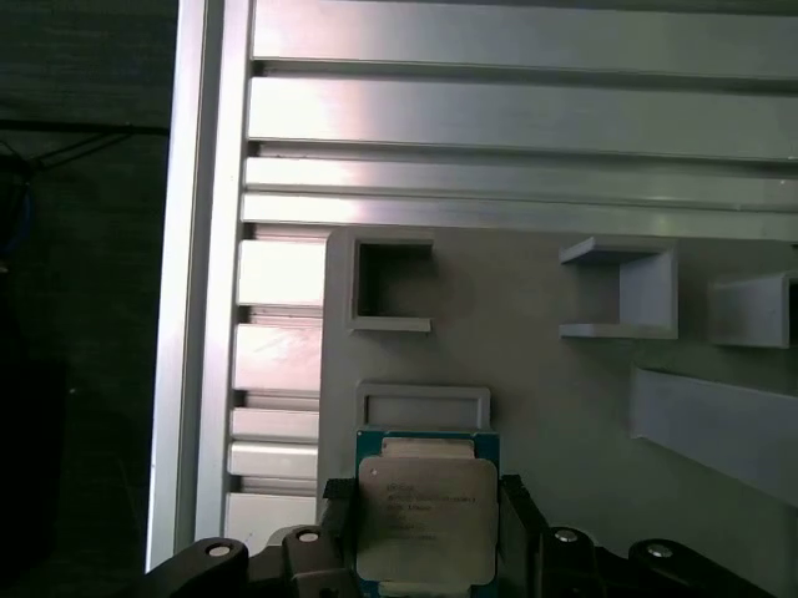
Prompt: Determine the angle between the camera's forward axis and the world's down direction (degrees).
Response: 4

